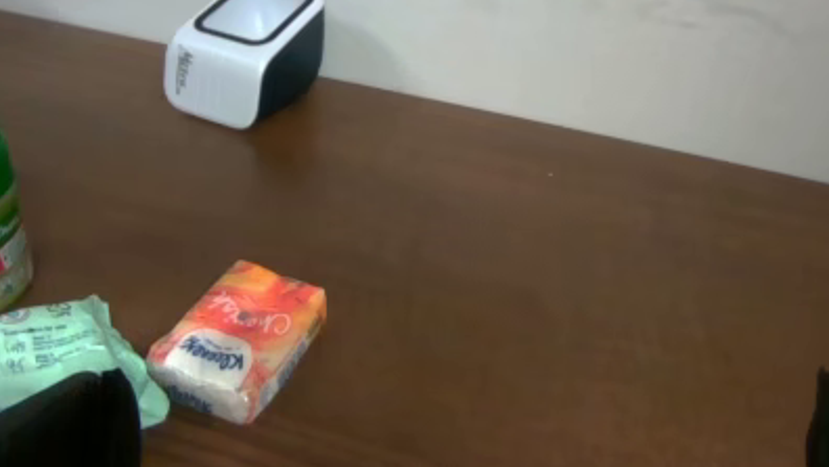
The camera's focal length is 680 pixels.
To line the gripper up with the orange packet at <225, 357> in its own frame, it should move 4.0 in left and 5.0 in down.
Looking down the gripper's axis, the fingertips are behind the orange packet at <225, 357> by 6.4 in.
